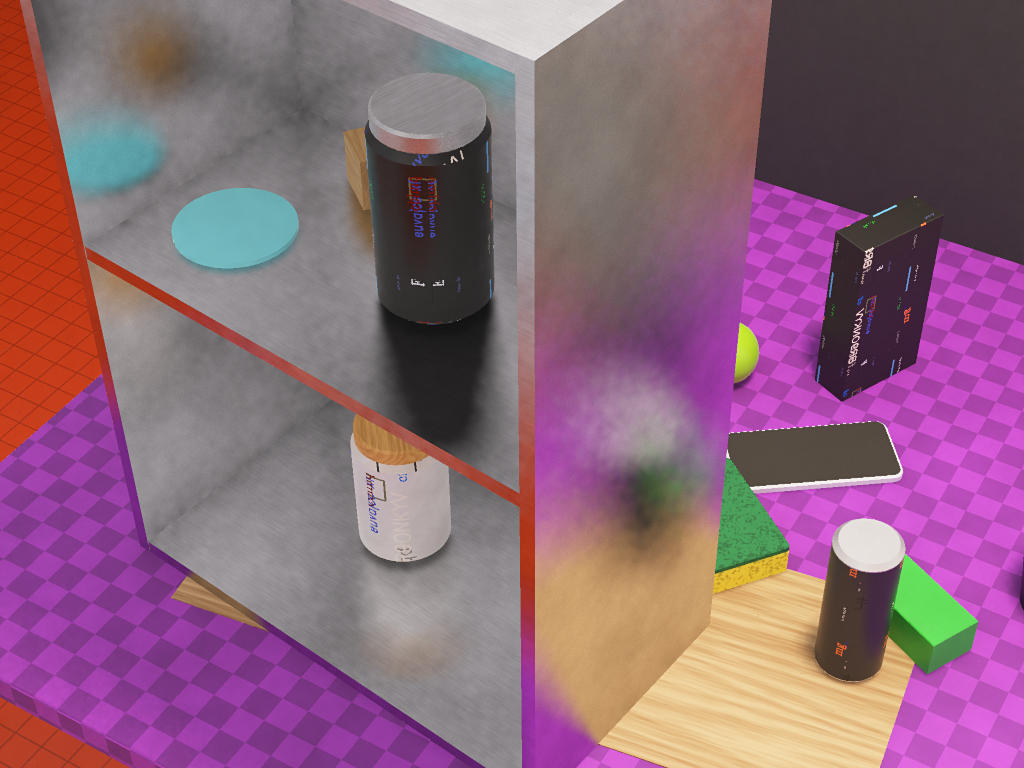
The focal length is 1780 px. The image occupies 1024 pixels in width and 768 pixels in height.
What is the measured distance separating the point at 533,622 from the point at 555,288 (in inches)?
10.49

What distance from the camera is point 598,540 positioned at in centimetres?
117.0

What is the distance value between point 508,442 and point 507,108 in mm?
261

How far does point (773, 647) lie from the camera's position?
4.580 ft

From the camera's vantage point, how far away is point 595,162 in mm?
954

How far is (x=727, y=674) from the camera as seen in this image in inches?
54.20

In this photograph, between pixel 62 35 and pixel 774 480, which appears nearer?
pixel 62 35

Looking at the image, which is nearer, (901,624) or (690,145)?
(690,145)

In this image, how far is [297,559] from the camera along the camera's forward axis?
1.45 metres

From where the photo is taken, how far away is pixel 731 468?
1500 mm

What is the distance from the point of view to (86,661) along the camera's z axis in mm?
1394

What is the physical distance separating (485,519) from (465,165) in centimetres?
45.0

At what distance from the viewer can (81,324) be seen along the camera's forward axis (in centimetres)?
316.9

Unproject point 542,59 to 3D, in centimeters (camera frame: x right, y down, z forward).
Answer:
(1.5, -15.9, 86.9)

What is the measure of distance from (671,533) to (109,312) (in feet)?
1.46

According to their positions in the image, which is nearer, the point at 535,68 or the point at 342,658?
the point at 535,68

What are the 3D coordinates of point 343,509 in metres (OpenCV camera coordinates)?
(-0.142, 0.106, 1.495)
